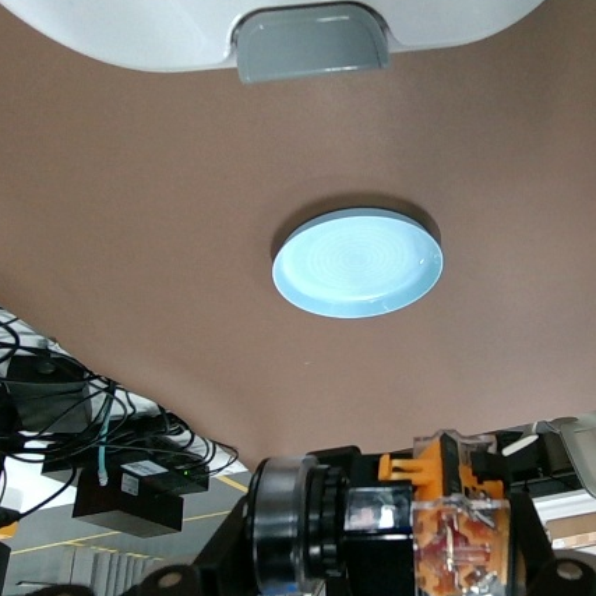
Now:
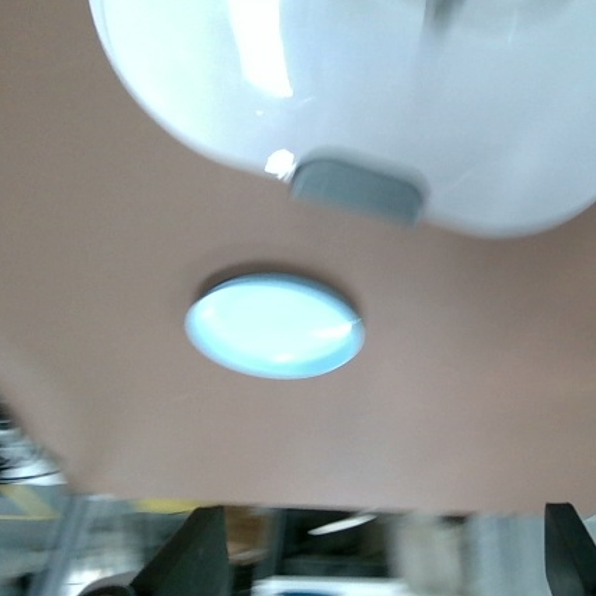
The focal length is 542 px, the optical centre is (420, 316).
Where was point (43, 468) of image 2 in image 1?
[226, 457]
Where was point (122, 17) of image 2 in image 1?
out of view
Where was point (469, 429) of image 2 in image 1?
out of view
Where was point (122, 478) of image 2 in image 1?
[295, 450]
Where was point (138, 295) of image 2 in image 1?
[224, 275]
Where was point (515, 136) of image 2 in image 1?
out of view
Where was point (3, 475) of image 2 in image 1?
[207, 469]
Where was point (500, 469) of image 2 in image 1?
out of view
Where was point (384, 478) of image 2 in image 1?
[531, 387]
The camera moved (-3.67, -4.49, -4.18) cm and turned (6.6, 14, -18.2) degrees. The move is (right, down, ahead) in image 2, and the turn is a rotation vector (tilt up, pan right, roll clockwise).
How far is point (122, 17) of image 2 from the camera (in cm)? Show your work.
Same point in image 1: out of view, so can't triangulate
Estimated depth ≈ 19.7 cm
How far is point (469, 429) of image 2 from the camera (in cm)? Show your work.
Same point in image 1: out of view, so can't triangulate
Estimated depth ≈ 86.7 cm
